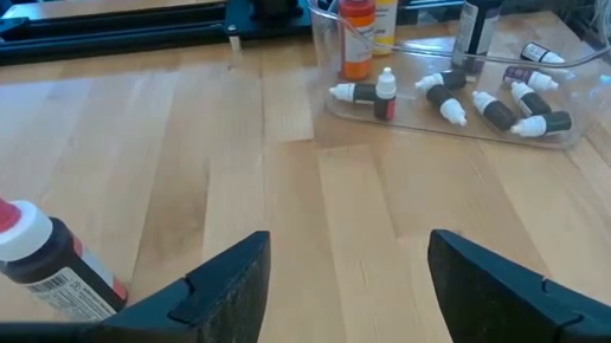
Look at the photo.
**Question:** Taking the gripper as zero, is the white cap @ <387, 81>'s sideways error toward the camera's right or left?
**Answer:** right

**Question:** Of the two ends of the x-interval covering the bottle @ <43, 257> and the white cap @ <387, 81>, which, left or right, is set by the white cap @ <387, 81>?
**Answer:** right

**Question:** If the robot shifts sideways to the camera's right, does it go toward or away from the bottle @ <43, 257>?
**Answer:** away from

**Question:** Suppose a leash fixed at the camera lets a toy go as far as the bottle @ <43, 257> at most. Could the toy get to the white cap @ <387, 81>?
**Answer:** no

